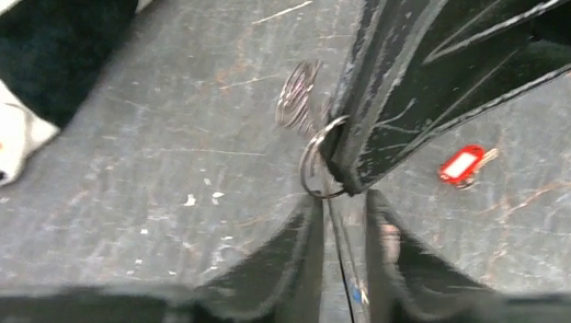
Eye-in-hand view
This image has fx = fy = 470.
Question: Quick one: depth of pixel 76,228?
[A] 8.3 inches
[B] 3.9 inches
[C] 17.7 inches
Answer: [C] 17.7 inches

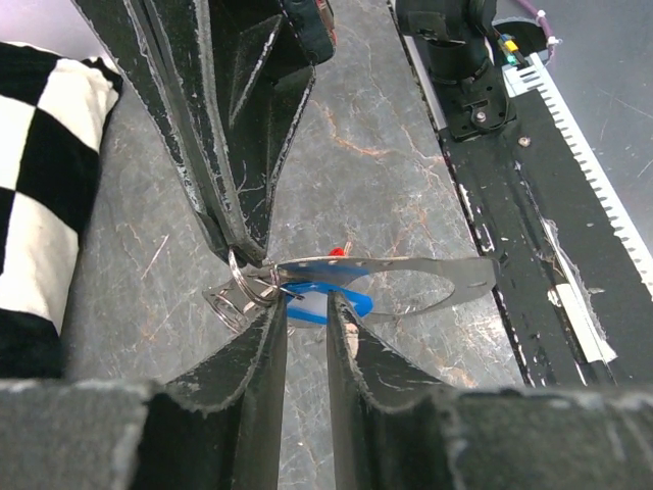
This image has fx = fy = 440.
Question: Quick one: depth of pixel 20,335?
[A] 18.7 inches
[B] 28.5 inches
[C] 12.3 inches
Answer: [A] 18.7 inches

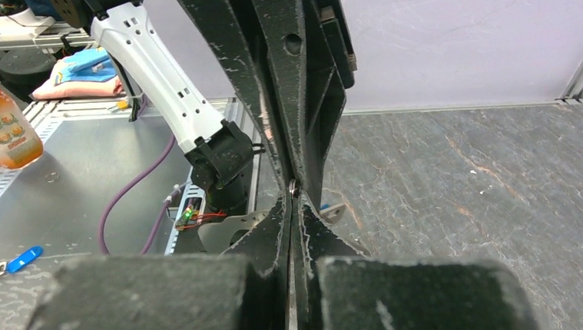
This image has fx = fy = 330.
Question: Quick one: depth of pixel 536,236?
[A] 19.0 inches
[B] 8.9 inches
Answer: [A] 19.0 inches

